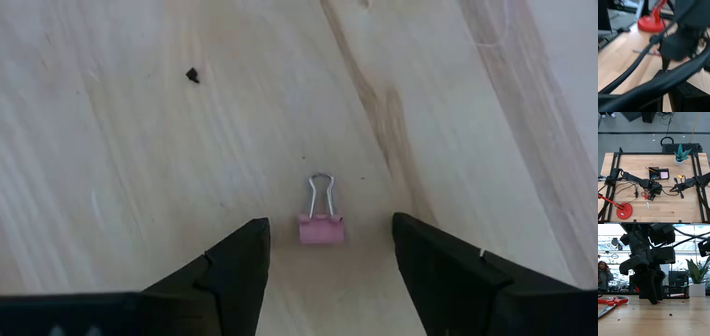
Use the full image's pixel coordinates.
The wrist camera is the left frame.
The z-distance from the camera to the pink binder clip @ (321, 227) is ten centimetres.
